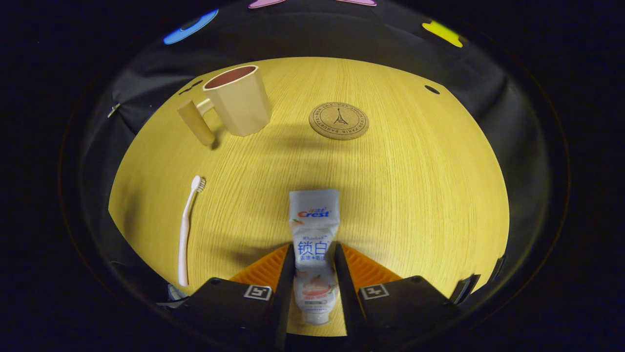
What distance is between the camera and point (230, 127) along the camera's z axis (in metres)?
0.193

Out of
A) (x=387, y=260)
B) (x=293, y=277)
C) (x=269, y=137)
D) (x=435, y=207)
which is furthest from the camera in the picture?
(x=269, y=137)

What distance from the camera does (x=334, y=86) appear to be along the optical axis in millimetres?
264

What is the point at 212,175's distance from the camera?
18.3 cm

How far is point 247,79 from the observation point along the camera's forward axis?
0.446 ft

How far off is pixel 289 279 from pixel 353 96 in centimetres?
31.5

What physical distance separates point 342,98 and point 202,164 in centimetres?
26.0

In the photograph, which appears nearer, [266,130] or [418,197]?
[418,197]

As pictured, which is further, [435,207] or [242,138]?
[242,138]

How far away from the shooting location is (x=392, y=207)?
6.23 inches

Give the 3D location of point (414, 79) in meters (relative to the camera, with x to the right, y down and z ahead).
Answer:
(0.323, -0.364, 0.316)

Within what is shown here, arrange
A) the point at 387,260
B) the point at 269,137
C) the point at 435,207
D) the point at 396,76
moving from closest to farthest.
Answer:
the point at 387,260, the point at 435,207, the point at 269,137, the point at 396,76

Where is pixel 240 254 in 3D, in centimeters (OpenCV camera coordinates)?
(-7.7, 8.9, 14.0)

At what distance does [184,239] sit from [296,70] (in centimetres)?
45.9

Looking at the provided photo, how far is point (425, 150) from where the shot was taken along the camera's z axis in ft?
0.627

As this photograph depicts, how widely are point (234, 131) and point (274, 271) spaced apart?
0.206 meters

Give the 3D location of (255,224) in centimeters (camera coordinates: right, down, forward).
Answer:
(-6.1, 5.3, 15.5)

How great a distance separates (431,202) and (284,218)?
0.181 metres

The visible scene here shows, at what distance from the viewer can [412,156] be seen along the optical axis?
0.612 ft

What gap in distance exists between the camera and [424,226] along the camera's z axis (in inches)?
5.70

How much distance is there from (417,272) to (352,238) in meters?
0.099

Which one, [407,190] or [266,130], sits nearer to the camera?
[407,190]

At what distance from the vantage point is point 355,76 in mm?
293
